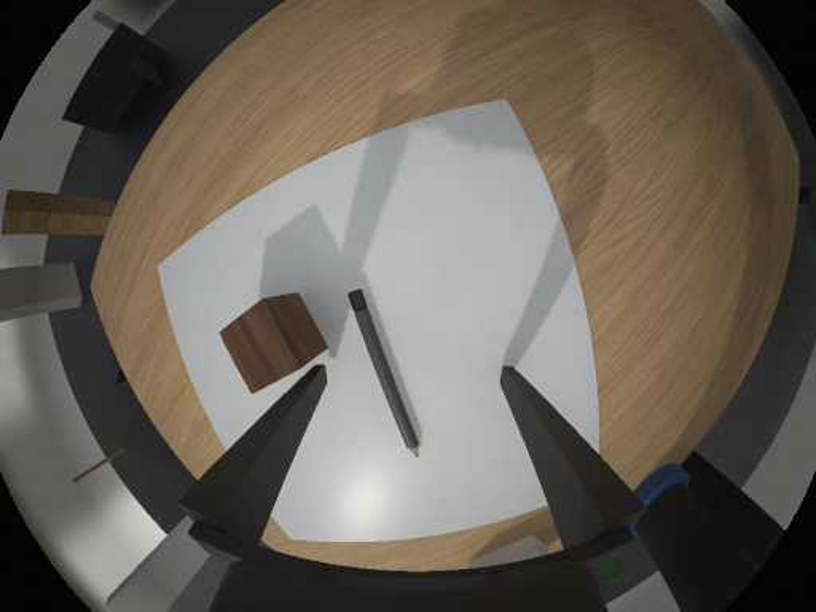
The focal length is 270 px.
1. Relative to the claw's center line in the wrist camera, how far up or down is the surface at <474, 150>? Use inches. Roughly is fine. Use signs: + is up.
+5
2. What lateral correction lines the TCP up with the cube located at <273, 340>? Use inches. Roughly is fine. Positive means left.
+3
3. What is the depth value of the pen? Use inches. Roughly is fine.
6
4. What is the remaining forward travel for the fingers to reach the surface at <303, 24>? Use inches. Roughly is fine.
2
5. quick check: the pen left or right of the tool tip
left
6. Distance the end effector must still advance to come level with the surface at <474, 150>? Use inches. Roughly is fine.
1
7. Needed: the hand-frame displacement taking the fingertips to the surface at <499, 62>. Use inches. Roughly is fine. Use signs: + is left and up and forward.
(-2, +8, +1)
